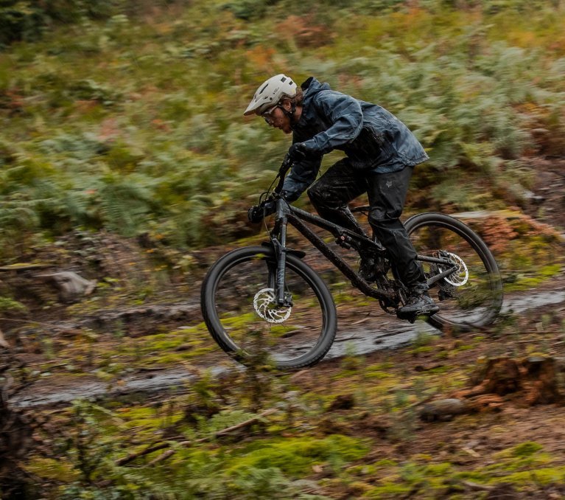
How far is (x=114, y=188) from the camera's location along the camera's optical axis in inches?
768

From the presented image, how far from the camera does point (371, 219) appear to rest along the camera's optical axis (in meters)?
12.4

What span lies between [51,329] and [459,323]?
4.41 m

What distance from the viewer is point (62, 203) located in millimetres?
19141

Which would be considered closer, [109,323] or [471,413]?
[471,413]

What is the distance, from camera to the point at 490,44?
26.2 m

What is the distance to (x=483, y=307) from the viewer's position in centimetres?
1355

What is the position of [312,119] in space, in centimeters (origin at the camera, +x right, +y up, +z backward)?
(24, 102, -1210)

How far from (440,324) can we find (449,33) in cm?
1499

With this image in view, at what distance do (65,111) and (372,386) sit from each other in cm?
1485

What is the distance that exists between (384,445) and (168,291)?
27.5 feet

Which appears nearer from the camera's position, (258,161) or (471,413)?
(471,413)

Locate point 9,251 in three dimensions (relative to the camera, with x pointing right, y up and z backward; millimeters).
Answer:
(-3182, -22, -17937)

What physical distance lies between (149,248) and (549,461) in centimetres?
1125

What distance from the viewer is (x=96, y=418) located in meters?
10.4

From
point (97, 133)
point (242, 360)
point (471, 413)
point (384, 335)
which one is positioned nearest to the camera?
point (471, 413)

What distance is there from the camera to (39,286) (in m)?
17.1

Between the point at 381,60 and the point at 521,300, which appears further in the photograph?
the point at 381,60

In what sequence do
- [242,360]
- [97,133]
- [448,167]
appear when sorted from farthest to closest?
[97,133], [448,167], [242,360]

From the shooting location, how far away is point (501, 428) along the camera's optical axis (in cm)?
890

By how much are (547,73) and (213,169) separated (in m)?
6.46

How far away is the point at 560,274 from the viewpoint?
15.9 m

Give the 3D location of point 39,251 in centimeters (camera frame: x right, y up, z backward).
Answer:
(-287, -2, -1816)
